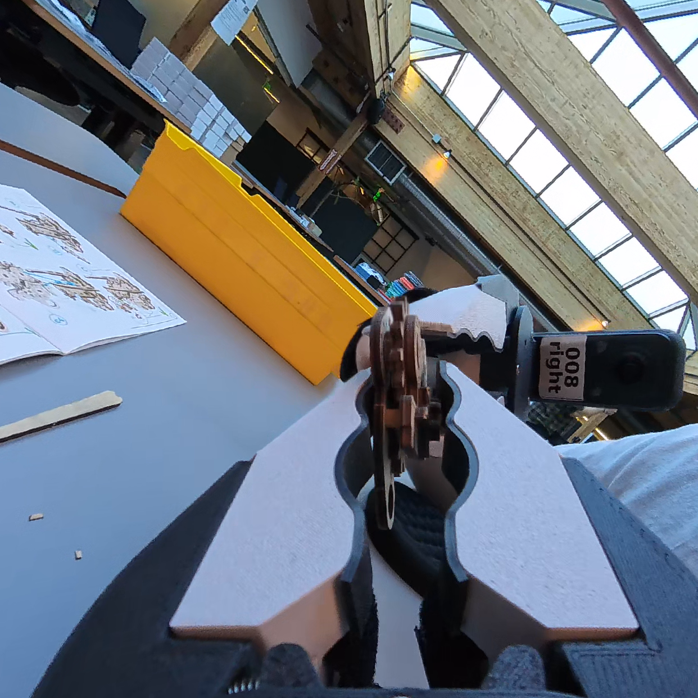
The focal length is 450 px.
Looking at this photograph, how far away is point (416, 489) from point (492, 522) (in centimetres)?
37.1

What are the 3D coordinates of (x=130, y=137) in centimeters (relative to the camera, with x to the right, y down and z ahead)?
(-132.7, -127.8, 332.8)

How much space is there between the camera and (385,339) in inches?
4.62

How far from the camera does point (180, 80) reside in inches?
121.36

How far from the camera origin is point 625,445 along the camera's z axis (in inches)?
16.22

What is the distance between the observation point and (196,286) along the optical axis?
51.0cm

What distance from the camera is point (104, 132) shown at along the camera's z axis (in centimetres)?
309.8

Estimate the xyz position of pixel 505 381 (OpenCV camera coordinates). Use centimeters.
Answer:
(8.8, 2.0, 24.0)

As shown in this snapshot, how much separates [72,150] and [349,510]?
65.0cm

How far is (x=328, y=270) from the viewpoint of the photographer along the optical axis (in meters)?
0.692

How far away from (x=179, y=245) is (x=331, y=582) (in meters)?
0.500

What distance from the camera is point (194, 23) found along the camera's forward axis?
437.2 centimetres

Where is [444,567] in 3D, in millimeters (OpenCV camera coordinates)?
(17, 39, 72)

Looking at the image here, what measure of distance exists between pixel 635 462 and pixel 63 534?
405 mm

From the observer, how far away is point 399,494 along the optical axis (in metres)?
0.367

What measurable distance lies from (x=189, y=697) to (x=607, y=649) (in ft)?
0.179

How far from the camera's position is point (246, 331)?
508 millimetres
